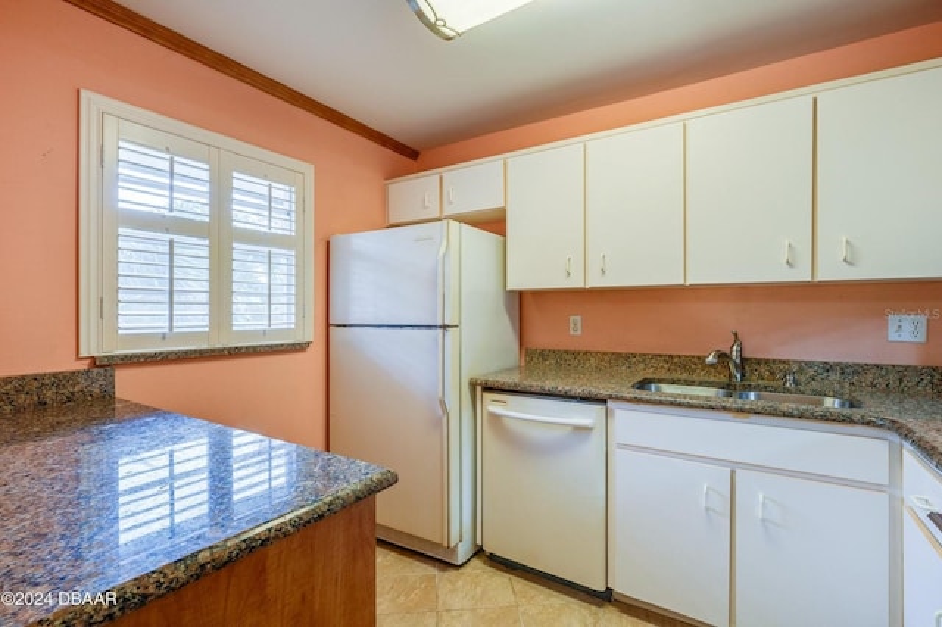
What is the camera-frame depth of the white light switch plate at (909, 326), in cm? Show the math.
Edges: (886, 328), (927, 328)
Actual size parallel to the image plane ≈ 16.1 cm
Size in pixels = 927 - 886 = 41 px
Focal length ≈ 430 px
Depth = focal length × actual size / size in pixels = 430 × 16.1 / 41 = 168.9 cm
